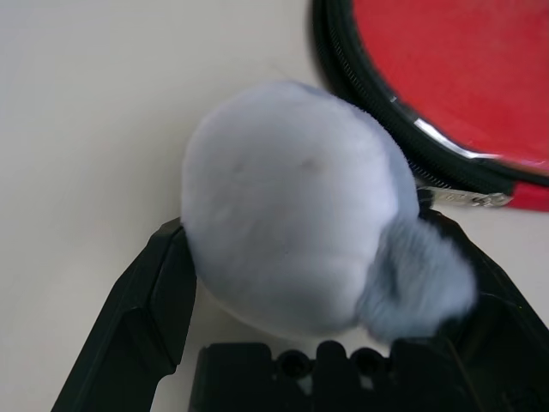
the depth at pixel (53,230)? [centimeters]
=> 14.8 cm.
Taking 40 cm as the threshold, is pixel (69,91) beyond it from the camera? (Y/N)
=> N.
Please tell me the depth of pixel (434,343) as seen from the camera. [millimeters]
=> 64 mm.
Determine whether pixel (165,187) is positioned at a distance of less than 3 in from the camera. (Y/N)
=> N.
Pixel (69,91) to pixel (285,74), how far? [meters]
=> 0.103 m.
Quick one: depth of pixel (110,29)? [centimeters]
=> 16.7 cm.
